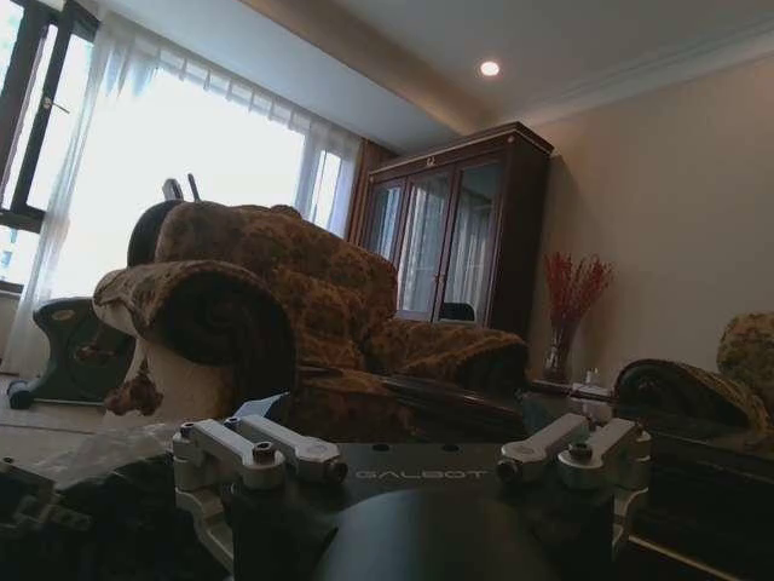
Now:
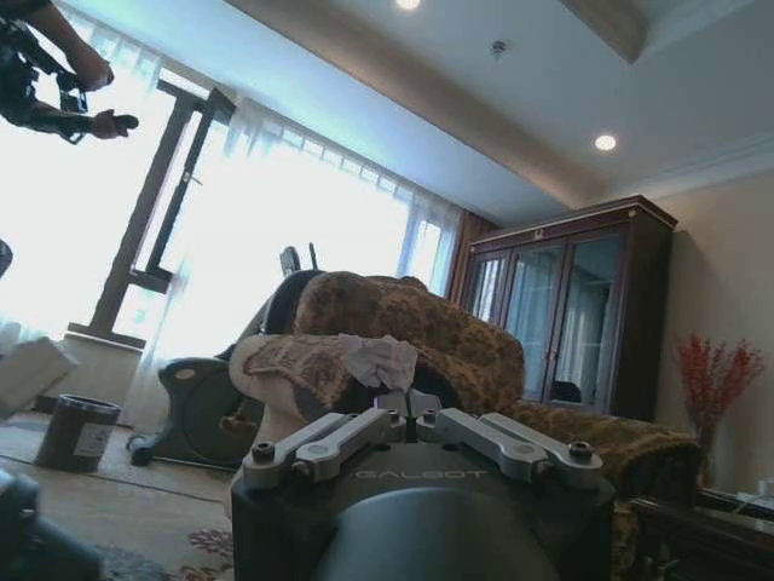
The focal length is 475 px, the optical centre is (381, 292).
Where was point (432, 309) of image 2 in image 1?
[299, 235]
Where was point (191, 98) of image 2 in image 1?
[44, 9]
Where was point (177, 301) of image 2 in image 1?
[54, 241]
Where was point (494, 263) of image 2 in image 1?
[391, 191]
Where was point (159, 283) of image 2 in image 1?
[30, 222]
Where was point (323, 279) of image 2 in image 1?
[182, 208]
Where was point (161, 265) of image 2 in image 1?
[29, 203]
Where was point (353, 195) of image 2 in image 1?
[245, 124]
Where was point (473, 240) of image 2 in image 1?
[372, 169]
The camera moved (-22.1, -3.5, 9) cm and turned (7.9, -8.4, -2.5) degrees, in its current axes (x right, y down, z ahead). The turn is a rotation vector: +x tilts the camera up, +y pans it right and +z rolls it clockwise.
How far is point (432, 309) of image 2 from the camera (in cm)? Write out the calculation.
Match in image 1: (299, 235)
Lens distortion: small
Corrected for the turn = (299, 235) rotated by (-7.9, 8.4, 2.5) degrees = (371, 299)
Disparity in x = 371 − 432 = -61 px
Pixels from centre = 371 − 381 = -10 px
Depth = (focal length × move right − pixels from centre × move ahead) / disparity = (475 × (-22.1) − (-10) × 9) / (-61) = (-10497.5 − (-90)) / (-61) = -10407.5 / (-61) = 170.6 cm
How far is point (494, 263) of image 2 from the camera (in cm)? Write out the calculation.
Match in image 1: (391, 191)
Lens distortion: small
Corrected for the turn = (391, 191) rotated by (-7.9, 8.4, 2.5) degrees = (464, 259)
Disparity in x = 464 − 494 = -30 px
Pixels from centre = 464 − 381 = 83 px
Depth = (focal length × move right − pixels from centre × move ahead) / disparity = (475 × (-22.1) − 83 × 9) / (-30) = (-10497.5 − 747) / (-30) = -11244.5 / (-30) = 374.8 cm
